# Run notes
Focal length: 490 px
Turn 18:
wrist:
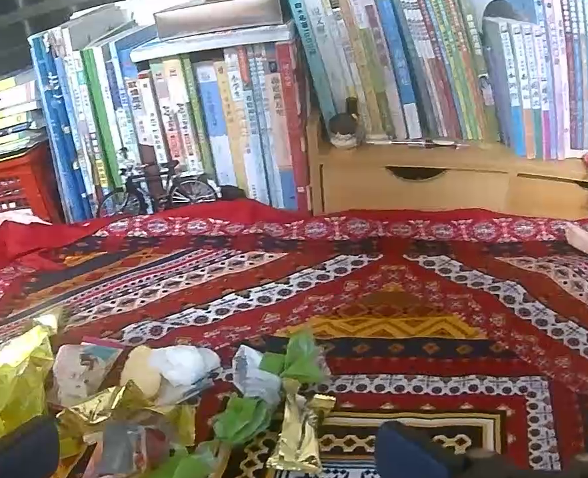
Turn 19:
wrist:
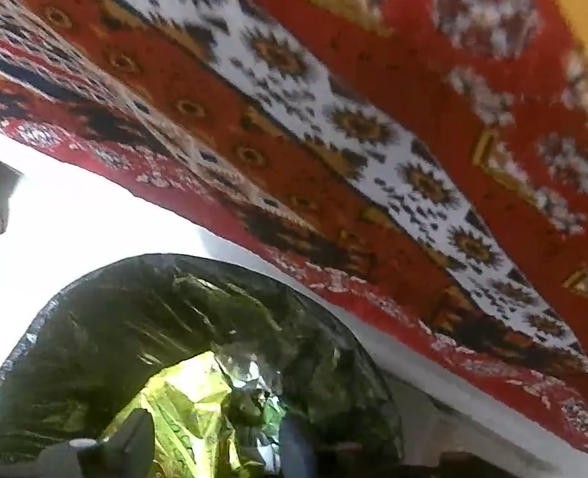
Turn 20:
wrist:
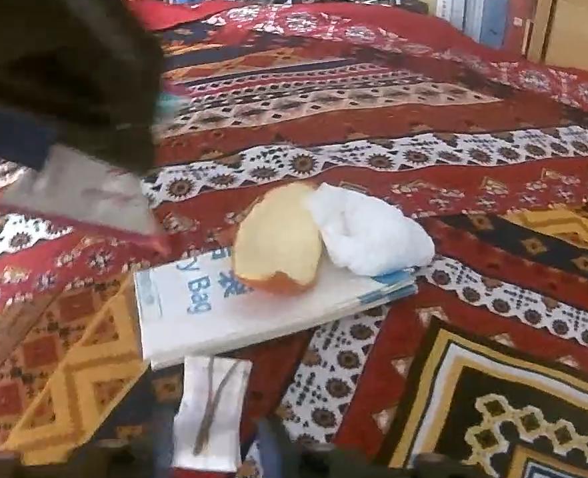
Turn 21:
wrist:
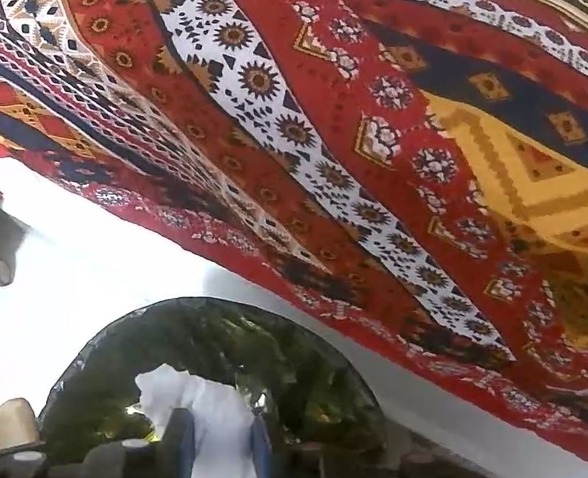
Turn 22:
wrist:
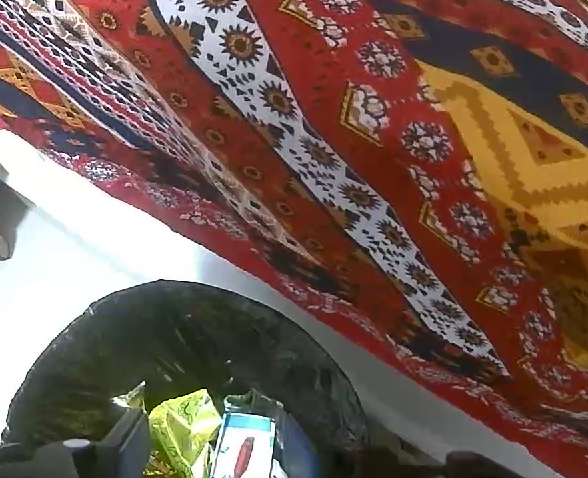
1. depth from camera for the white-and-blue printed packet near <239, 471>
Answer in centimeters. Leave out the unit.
45.8
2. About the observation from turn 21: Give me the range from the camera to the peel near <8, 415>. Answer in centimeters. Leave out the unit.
18.9
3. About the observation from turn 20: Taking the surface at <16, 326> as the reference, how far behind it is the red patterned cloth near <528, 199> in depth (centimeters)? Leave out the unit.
6.3
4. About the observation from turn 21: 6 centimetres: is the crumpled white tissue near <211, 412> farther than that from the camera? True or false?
True
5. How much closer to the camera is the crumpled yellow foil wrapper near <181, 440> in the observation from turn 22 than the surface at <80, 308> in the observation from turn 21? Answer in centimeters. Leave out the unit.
37.2
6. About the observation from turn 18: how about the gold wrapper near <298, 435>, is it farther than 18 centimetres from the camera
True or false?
True
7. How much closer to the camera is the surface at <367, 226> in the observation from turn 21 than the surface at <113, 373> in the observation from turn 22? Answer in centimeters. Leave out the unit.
22.7
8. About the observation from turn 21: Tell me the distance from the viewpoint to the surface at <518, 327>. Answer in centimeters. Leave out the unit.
22.1
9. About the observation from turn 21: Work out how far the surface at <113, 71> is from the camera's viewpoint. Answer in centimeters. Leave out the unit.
21.4
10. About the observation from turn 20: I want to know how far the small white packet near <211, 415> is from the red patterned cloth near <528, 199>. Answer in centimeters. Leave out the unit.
22.0
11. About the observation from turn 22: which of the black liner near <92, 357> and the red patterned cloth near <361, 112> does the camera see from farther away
black liner
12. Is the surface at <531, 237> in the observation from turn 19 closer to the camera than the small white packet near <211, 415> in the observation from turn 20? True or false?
True
